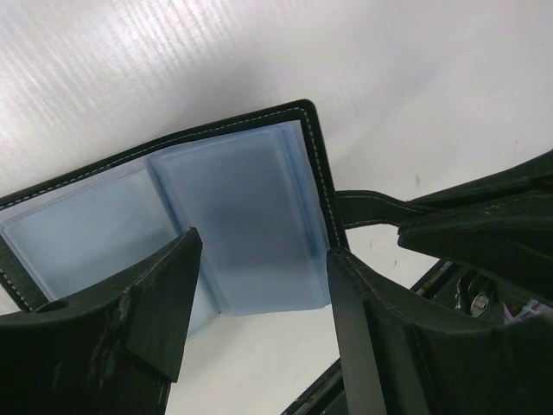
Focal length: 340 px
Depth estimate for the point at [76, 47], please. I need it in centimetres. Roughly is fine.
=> Roughly 13 cm.
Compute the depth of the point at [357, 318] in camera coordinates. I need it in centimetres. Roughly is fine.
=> Roughly 10 cm.
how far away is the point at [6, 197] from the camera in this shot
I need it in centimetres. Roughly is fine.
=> Roughly 13 cm.
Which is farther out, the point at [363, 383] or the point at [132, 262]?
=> The point at [132, 262].
